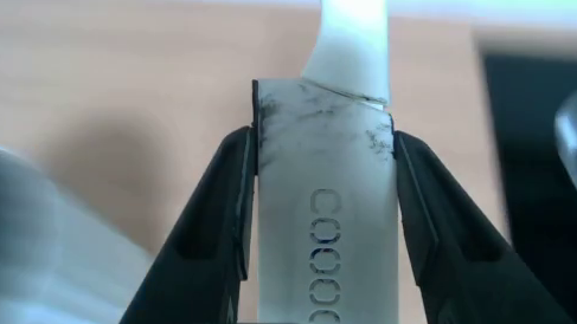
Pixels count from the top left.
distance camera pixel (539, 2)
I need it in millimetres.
Approximately 514 mm.
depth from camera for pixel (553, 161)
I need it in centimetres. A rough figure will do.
Approximately 44 cm.
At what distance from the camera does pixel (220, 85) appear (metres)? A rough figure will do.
Approximately 0.55 m.
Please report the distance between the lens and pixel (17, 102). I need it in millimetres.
Approximately 546 mm.
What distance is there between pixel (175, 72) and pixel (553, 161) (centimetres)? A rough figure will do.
Approximately 51 cm.
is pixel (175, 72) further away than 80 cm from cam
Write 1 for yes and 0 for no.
0
